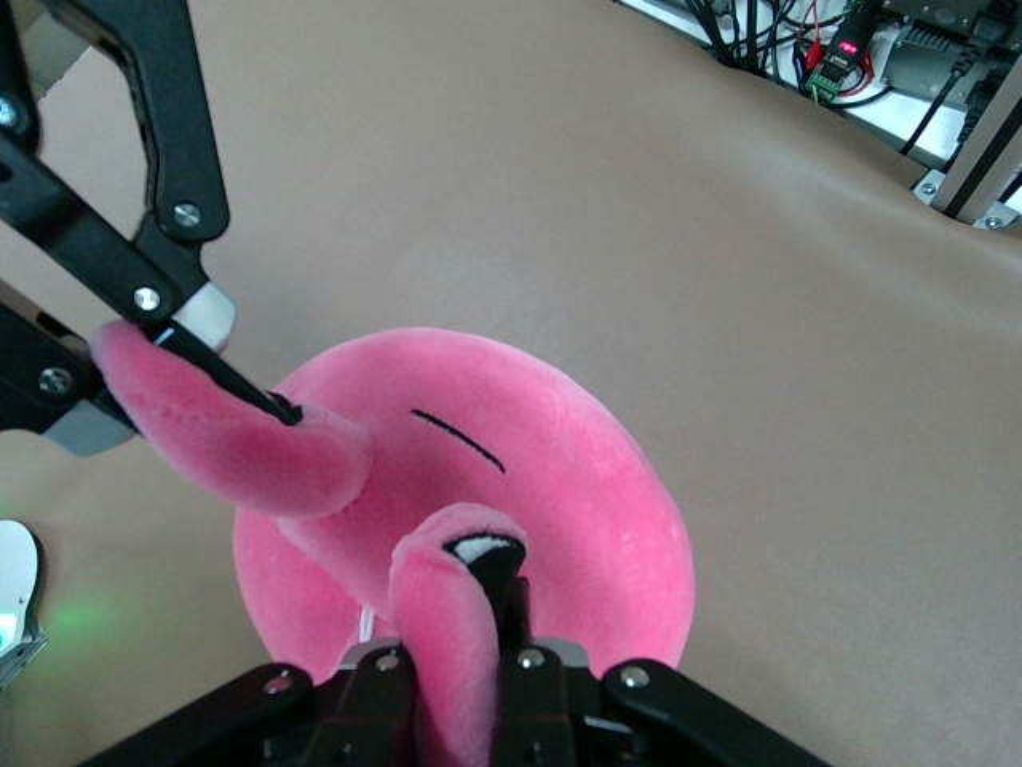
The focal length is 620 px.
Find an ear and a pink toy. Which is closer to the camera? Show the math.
Ear: at (307, 470), depth ≈ 15.0 cm
Pink toy: at (438, 438), depth ≈ 18.4 cm
Depths: 15.0 < 18.4
Answer: ear
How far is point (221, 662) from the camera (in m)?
0.620
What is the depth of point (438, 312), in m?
0.670
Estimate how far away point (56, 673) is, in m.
0.670
